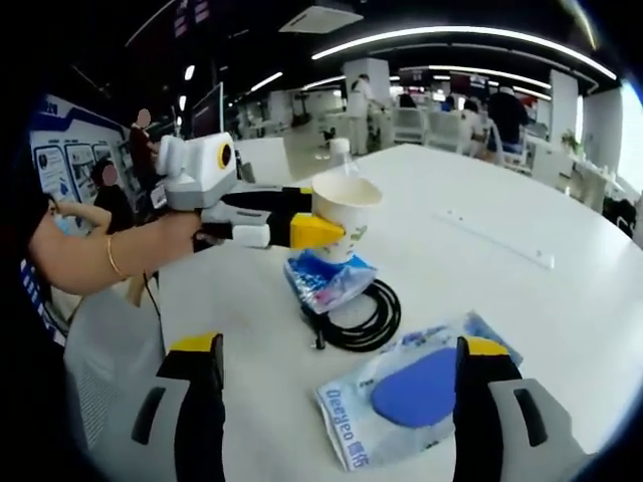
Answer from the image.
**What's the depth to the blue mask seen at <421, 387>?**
6.5 inches

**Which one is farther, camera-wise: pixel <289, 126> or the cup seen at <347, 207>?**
pixel <289, 126>

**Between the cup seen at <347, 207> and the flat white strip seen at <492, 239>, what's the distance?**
13.4 inches

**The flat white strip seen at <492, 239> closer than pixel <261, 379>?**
no

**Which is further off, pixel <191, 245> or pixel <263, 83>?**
pixel <263, 83>

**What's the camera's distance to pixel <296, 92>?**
174.7 inches

